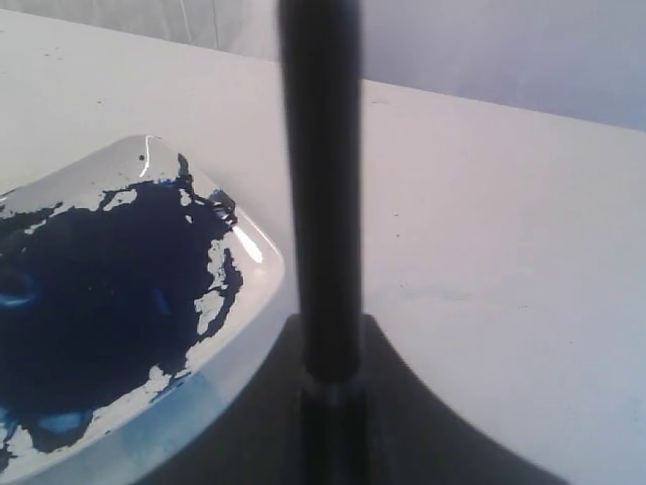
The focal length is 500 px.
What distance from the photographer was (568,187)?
17.72 inches

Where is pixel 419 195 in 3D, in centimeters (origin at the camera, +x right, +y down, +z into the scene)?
(8.7, -2.2, 44.4)

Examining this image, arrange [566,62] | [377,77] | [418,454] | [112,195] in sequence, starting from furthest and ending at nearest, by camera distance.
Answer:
[377,77]
[566,62]
[112,195]
[418,454]

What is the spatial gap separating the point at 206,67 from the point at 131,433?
0.417 metres

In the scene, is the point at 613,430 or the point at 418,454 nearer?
the point at 418,454

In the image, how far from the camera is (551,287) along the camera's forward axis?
0.377 metres

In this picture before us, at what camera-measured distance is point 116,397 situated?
314 mm

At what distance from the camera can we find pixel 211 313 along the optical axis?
13.93 inches

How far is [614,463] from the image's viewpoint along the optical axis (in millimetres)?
295

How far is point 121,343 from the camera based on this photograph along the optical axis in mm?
340

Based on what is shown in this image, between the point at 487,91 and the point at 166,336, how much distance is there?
1.521 feet

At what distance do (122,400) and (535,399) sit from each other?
260mm

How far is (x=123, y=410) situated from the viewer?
30.8 cm

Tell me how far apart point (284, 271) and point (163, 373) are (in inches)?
4.34

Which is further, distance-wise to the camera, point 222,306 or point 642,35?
point 642,35

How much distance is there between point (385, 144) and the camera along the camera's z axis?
491mm

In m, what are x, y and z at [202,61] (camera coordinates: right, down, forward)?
(-0.143, -0.189, 0.595)

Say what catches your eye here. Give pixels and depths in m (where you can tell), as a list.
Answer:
- dish (257, 265): 0.380 m
- brush handle (321, 202)
